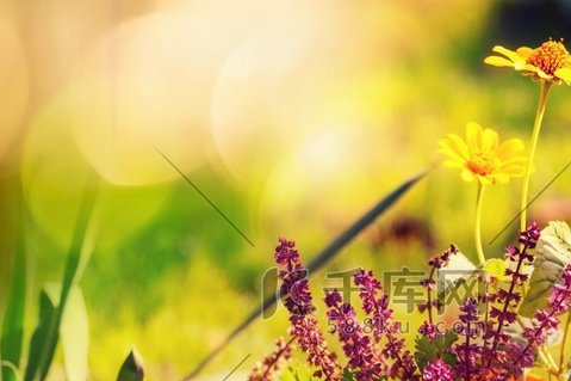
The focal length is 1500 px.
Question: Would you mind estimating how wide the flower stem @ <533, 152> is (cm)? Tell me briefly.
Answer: From the image, the width of the flower stem @ <533, 152> is estimated at 0.3 cm.

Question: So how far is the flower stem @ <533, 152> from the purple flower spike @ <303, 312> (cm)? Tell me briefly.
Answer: From the flower stem @ <533, 152> to the purple flower spike @ <303, 312> it is 15.3 cm.

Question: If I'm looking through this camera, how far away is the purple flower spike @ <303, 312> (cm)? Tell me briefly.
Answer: The purple flower spike @ <303, 312> has a depth from the camera of 82.9 cm.

